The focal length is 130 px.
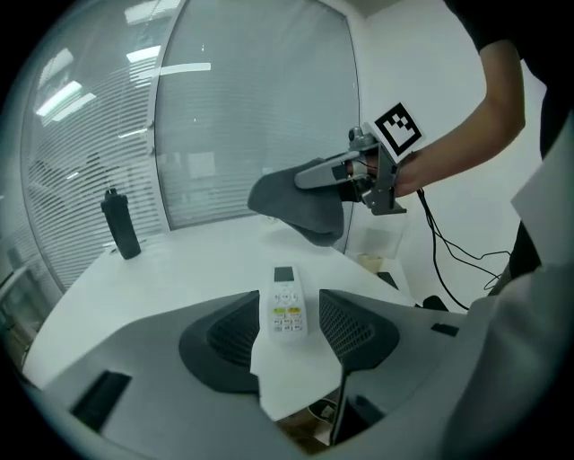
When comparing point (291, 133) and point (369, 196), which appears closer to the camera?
point (369, 196)

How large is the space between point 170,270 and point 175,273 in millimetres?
22

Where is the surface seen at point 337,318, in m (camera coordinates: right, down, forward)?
(0.031, 0.056, 0.073)

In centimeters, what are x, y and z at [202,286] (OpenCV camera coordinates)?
(-16.3, 10.7, 22.2)

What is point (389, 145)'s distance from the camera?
128 millimetres

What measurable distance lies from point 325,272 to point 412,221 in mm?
759

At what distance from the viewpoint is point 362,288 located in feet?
0.697

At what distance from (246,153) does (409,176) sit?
1.876 feet

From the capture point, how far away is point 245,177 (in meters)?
0.559

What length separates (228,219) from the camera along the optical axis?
0.569 m

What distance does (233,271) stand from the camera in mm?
265

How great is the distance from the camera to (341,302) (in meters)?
0.073

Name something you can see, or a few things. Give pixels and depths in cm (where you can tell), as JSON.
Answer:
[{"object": "remote", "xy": [284, 306], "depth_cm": 16.3}, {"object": "grey cloth", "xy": [300, 207], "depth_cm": 21.3}, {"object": "black bottle", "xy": [119, 225]}]

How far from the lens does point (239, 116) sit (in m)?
0.449

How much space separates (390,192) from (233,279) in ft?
1.022

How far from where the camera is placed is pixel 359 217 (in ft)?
2.793

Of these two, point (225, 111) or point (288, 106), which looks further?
point (288, 106)

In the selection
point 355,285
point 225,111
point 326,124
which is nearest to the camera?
point 355,285
